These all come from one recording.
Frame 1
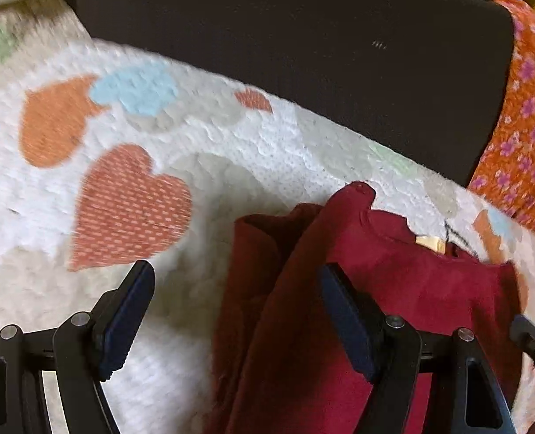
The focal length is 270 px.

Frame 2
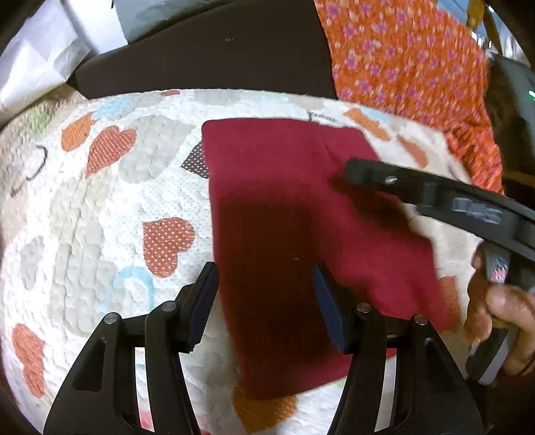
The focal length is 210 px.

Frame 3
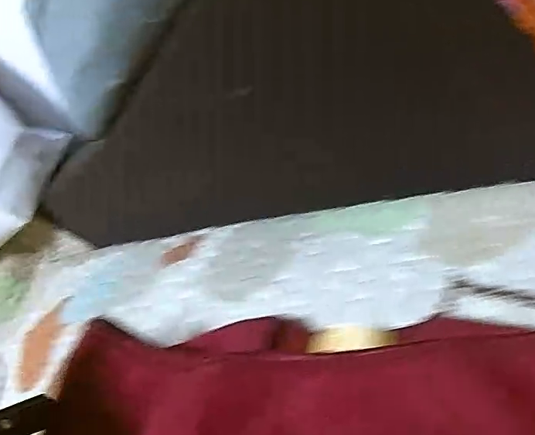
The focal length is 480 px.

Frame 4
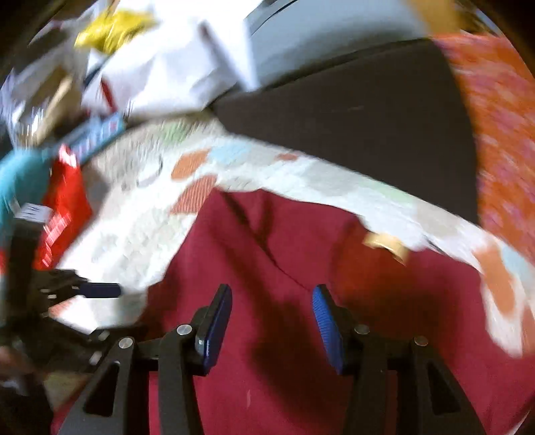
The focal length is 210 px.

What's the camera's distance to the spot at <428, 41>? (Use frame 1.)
209mm

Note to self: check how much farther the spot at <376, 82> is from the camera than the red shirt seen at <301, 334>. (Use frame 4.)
47mm

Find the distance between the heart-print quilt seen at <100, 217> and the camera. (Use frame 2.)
181mm

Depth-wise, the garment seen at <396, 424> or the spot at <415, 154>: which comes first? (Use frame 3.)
the garment seen at <396, 424>

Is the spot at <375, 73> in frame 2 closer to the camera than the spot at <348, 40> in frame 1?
no

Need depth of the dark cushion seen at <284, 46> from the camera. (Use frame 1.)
250mm

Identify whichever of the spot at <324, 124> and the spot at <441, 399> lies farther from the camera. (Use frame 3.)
the spot at <324, 124>

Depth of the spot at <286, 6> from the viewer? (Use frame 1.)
218mm

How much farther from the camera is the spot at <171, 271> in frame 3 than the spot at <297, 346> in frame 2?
307mm

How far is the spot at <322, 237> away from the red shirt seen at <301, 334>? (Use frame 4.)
102mm

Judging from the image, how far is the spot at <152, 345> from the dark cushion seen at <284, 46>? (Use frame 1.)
299mm

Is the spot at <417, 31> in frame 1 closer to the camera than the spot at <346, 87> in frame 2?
yes

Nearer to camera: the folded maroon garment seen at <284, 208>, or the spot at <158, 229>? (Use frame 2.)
the folded maroon garment seen at <284, 208>

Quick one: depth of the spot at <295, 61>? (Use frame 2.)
322mm

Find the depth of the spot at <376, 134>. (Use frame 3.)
317mm

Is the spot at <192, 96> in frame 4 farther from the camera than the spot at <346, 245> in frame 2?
yes

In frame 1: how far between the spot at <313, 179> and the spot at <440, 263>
142mm

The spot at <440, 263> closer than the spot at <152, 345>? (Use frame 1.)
no

